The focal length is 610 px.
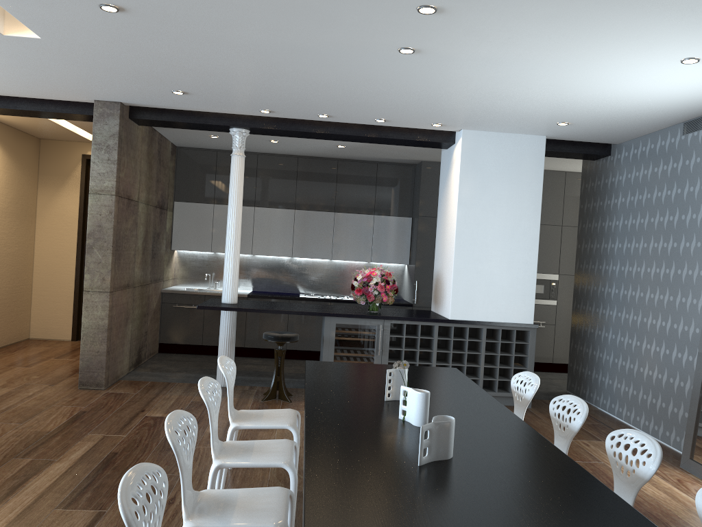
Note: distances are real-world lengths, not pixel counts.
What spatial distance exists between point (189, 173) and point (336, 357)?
4036 mm

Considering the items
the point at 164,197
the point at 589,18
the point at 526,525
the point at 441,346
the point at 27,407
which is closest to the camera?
the point at 526,525

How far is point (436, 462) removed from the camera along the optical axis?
2564 mm

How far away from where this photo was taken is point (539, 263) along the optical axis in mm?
8983

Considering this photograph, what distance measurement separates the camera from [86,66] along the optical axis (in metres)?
5.05

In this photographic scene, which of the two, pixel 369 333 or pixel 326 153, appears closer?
pixel 369 333

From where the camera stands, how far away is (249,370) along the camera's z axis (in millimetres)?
7797

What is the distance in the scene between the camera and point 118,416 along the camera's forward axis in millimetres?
5445

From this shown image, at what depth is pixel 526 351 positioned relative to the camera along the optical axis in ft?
22.2

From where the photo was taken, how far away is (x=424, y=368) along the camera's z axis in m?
4.70

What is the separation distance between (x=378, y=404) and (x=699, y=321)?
336 centimetres

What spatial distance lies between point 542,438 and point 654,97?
3264 millimetres

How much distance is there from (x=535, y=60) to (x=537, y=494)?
3035mm

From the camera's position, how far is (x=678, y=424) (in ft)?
17.9

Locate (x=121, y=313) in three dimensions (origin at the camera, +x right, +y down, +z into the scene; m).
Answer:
(-2.55, 0.55, 6.77)

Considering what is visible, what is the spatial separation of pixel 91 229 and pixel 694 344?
5.86 meters

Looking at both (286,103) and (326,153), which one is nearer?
(286,103)

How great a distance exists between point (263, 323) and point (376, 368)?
14.3 ft

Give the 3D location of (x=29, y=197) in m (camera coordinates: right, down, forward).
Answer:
(-4.67, -0.95, 8.84)

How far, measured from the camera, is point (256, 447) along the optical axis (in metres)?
3.50

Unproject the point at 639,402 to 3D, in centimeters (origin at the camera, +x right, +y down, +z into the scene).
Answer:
(289, 139, 608)

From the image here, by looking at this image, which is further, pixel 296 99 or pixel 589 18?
pixel 296 99

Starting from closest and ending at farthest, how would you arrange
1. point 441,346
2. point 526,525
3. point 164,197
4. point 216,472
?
point 526,525 < point 216,472 < point 441,346 < point 164,197
